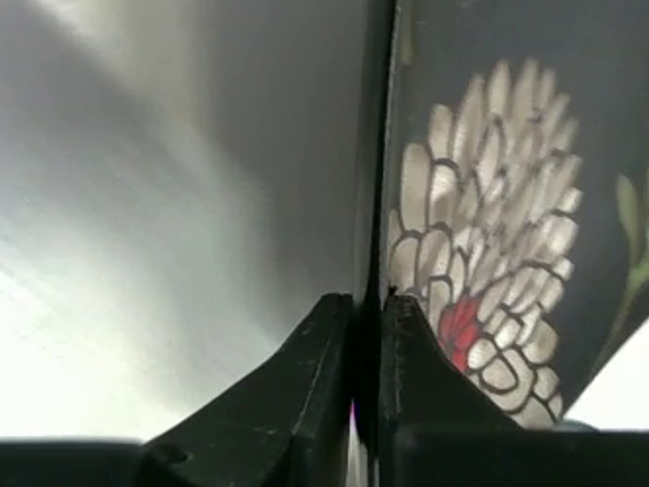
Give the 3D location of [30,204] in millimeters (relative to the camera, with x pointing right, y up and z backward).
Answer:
(-56, 8, -150)

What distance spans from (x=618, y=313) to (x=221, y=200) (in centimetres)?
14.0

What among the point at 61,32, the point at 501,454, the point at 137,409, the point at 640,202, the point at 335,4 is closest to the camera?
the point at 501,454

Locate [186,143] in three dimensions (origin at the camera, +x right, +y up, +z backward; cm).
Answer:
(-2.8, 2.1, -16.1)

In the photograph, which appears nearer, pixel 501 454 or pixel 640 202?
pixel 501 454

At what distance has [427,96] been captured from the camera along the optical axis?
14.9 cm

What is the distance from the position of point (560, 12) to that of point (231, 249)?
9.2 cm

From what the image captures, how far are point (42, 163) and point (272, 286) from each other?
0.215 ft

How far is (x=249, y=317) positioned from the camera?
0.194m

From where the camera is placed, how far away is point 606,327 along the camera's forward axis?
23.9cm

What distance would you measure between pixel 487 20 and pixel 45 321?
11.0 cm

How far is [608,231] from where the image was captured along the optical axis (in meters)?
0.219

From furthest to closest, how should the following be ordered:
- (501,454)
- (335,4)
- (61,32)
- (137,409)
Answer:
(137,409) > (335,4) > (61,32) > (501,454)

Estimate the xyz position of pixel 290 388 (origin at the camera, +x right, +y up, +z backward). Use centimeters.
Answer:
(-0.4, -1.8, -9.7)

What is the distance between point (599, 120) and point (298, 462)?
0.148m

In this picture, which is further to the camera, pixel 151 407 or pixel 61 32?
pixel 151 407

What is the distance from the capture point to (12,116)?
14.1cm

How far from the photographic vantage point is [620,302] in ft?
0.782

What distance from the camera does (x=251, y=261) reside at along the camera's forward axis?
0.185 metres

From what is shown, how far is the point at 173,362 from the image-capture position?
0.188 meters

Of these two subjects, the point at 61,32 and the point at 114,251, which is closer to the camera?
the point at 61,32

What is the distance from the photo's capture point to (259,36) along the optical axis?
0.518 feet

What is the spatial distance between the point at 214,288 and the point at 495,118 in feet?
0.250
